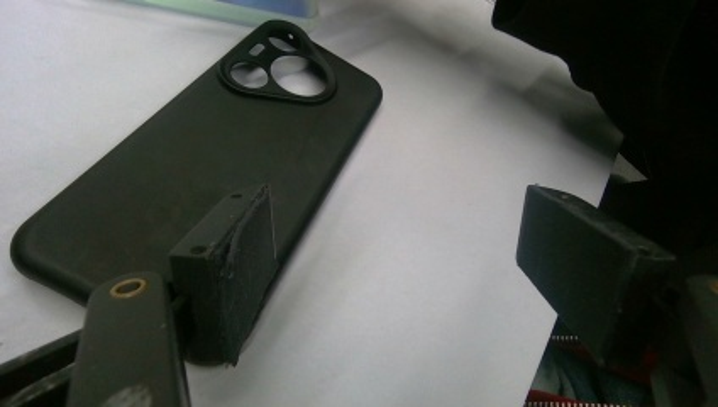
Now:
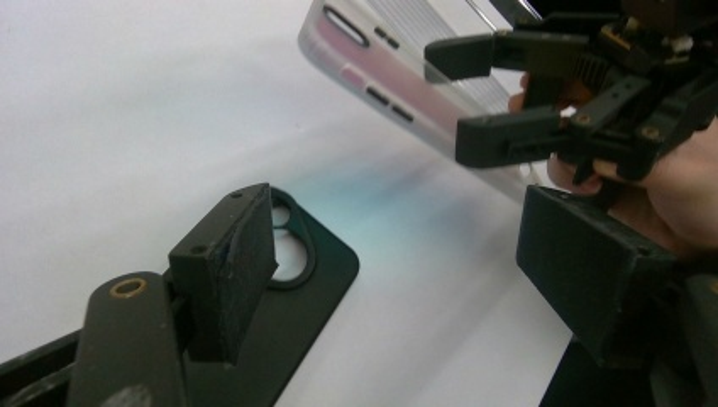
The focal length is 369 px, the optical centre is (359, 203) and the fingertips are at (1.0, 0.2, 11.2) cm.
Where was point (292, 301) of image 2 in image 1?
[318, 114]
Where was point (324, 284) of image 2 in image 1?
[346, 103]
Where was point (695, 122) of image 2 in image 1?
out of view
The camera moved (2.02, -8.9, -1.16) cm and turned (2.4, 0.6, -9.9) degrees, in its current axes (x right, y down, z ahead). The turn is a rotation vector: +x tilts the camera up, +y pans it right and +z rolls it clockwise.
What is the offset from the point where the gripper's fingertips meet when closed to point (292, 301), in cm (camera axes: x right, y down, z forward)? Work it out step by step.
Same point in image 1: (318, 114)
Lens distortion: small
With the camera's turn undone = (318, 114) rotated by (-2.4, -0.6, 9.9) degrees = (329, 124)
Shift in y = 124 - 301 = -177 px
Pixels from centre = 124 - 203 = -79 px
Depth = (focal length * move down - pixels from centre * move ahead) / shift = (369 * (-8.9) - (-79) * (-1.16)) / (-177) = (-3284.1 - 91.64) / (-177) = -3375.74 / (-177) = 19.1 cm
Right of the camera = (x - centre x) * depth / focal length = (292 - 359) * 19.1 / 369 = -3.5 cm
Down from the camera = (y - centre y) * depth / focal length = (301 - 203) * 19.1 / 369 = 5.1 cm
Offset = (right, down, depth) - fingertips = (-3.5, 5.1, 19.1) - (1.0, 0.2, 11.2) = (-4.5, 4.9, 7.9) cm
Between the fingers? no
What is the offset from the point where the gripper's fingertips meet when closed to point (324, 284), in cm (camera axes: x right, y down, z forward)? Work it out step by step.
Same point in image 1: (346, 103)
Lens distortion: small
With the camera's turn undone = (346, 103) rotated by (-2.4, -0.6, 9.9) degrees = (358, 118)
Shift in y = 118 - 284 = -166 px
Pixels from centre = 118 - 203 = -85 px
Depth = (focal length * move down - pixels from centre * move ahead) / shift = (369 * (-8.9) - (-85) * (-1.16)) / (-166) = (-3284.1 - 98.6) / (-166) = -3382.7 / (-166) = 20.4 cm
Right of the camera = (x - centre x) * depth / focal length = (324 - 359) * 20.4 / 369 = -1.9 cm
Down from the camera = (y - centre y) * depth / focal length = (284 - 203) * 20.4 / 369 = 4.5 cm
Offset = (right, down, depth) - fingertips = (-1.9, 4.5, 20.4) - (1.0, 0.2, 11.2) = (-2.9, 4.3, 9.2) cm
Between the fingers? no
